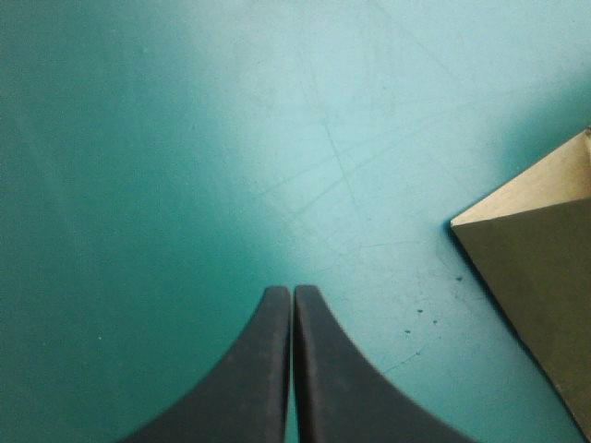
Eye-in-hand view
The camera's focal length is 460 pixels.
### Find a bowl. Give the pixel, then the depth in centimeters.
I can't spot any bowl.

### Locate the box with one point.
(540, 248)

### Distance of the point at (130, 406) from the lens?
26.1 cm

### Distance from the point at (512, 131) to the point at (277, 306)?
23.5 cm

